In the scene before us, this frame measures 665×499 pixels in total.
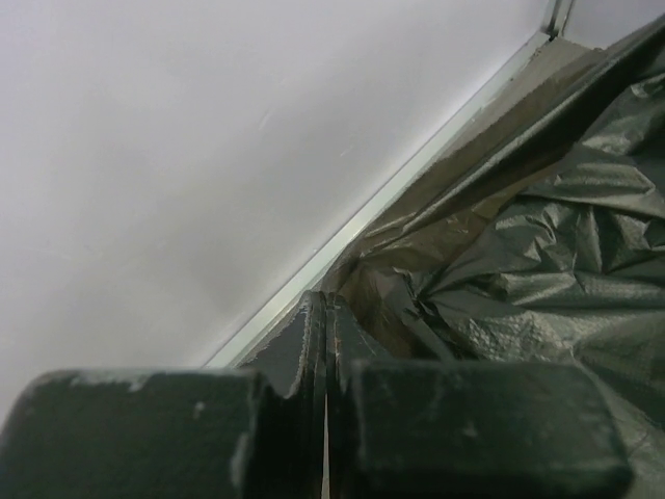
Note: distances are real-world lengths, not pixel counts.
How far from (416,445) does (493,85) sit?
66.1cm

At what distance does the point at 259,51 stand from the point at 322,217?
226mm

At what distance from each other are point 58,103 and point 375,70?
28.9cm

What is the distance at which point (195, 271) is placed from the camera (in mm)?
394

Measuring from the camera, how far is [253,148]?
1.169 ft

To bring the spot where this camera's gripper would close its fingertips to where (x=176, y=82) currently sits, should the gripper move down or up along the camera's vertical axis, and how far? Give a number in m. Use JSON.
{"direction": "up", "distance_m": 0.133}

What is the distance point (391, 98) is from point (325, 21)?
147 mm

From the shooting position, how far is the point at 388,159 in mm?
533

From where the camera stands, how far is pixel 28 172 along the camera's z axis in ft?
0.79

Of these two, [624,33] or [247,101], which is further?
[624,33]

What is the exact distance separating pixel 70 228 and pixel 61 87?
0.10 m

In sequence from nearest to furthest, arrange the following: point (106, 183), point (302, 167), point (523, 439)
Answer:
point (523, 439) → point (106, 183) → point (302, 167)

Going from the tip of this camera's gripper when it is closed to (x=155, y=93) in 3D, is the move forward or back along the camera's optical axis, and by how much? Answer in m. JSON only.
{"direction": "forward", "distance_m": 0.119}

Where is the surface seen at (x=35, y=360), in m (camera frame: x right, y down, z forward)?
(-0.236, 0.086, 0.320)

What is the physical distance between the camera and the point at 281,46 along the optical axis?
31.8 centimetres

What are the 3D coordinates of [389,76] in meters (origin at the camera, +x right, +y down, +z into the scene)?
(0.060, -0.188, 0.435)

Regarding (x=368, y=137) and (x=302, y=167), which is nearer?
(x=302, y=167)

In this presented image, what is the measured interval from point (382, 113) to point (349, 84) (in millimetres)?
80

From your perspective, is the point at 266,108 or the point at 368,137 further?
the point at 368,137

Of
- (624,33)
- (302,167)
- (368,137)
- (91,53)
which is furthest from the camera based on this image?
(624,33)

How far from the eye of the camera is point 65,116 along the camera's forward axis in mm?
238

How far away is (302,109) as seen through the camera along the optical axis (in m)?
0.37

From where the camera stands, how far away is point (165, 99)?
0.903ft

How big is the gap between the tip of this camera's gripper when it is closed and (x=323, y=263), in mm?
366

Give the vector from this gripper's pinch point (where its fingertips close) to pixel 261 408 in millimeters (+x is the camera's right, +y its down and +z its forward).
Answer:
(-4, -3, -111)

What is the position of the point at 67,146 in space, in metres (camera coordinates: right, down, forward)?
(-0.164, -0.065, 0.248)

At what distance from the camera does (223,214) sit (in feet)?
1.24
